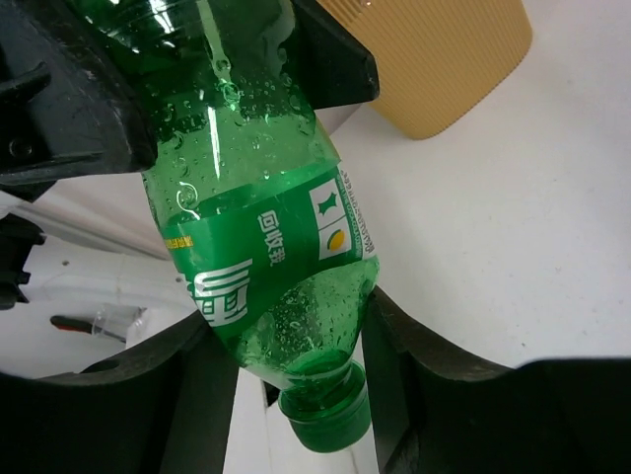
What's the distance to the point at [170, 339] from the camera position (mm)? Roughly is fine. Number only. 92
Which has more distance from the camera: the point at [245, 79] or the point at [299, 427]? point at [299, 427]
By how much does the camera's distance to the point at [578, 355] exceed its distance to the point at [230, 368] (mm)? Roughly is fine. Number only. 192
